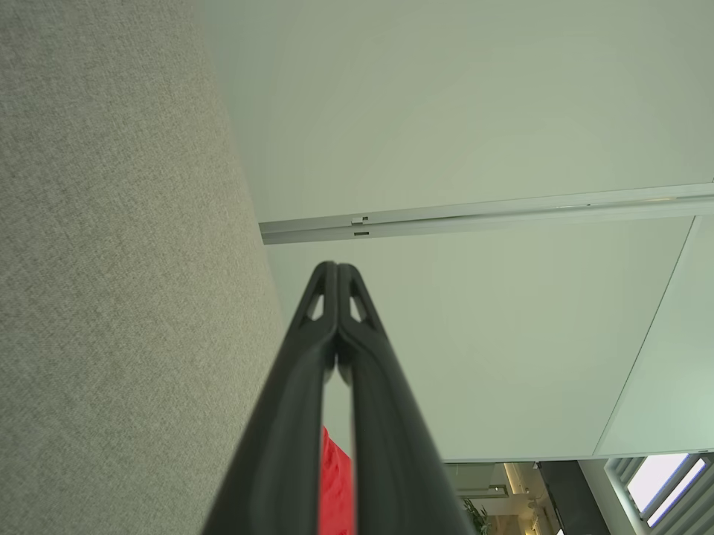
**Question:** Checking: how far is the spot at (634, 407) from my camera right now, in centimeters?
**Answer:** 120 cm

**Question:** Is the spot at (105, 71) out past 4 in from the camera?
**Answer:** Yes

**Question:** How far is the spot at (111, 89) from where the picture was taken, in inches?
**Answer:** 7 in

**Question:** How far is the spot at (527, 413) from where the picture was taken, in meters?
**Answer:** 1.22 m

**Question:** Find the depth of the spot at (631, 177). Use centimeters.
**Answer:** 78 cm

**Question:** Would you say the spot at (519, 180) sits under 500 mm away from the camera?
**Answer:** No

